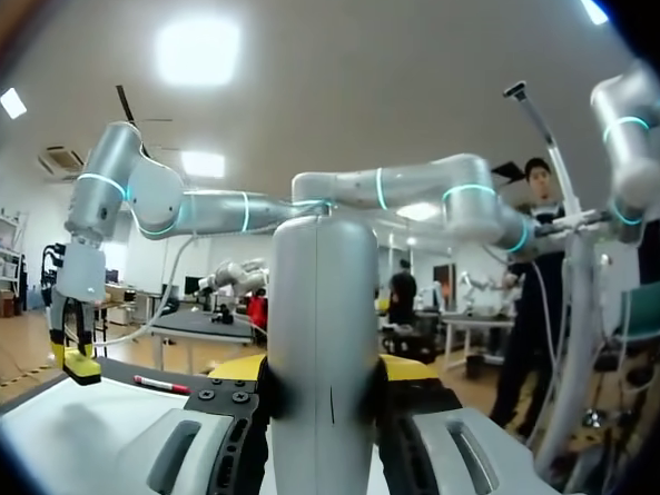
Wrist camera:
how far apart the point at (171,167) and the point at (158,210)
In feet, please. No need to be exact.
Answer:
About 11 ft.
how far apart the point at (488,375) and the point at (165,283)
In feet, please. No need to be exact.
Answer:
About 18 ft.
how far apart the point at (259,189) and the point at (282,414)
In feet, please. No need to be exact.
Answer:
About 13 ft.
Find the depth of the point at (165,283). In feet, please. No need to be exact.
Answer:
About 12 ft.
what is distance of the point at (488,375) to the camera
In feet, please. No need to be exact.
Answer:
About 7 ft.
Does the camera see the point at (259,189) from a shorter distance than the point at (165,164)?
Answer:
No.
